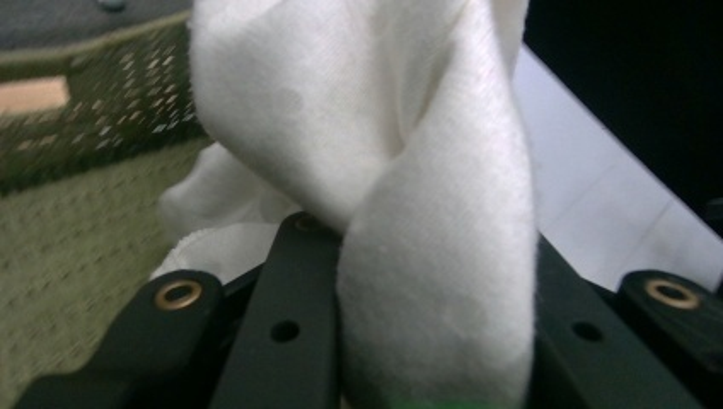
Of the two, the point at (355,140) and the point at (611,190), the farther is the point at (611,190).
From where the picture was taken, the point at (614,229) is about 47.7cm away.
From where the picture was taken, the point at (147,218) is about 28.3cm away.
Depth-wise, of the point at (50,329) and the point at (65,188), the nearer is the point at (50,329).
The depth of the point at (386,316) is 6.3cm.
